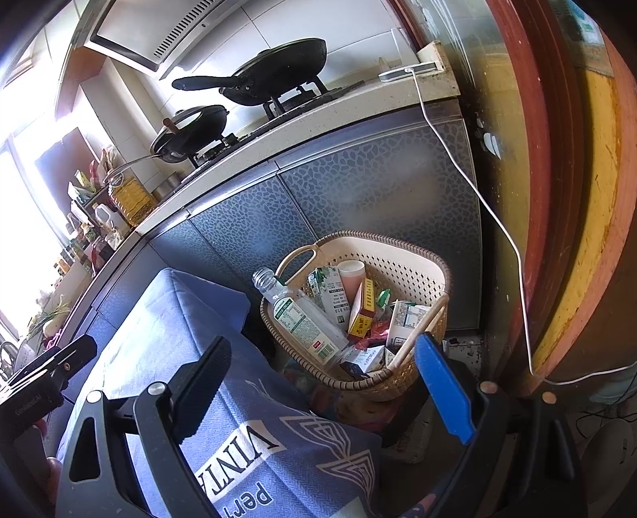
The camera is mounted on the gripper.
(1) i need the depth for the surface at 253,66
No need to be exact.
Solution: 42 cm
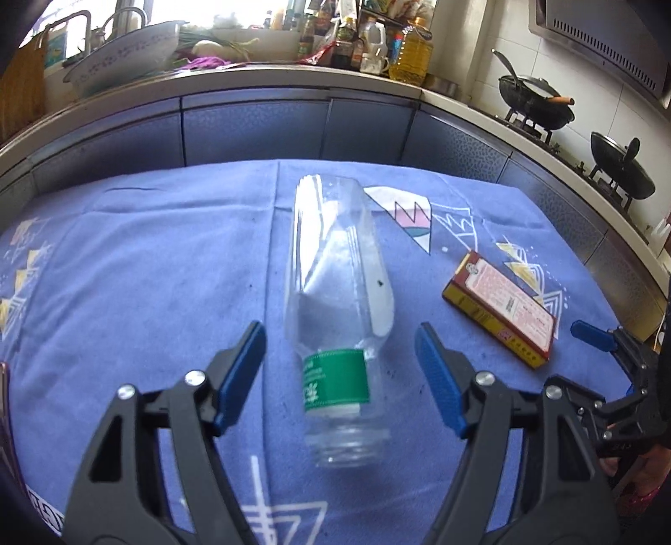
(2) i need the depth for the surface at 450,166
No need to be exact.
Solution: 78 cm
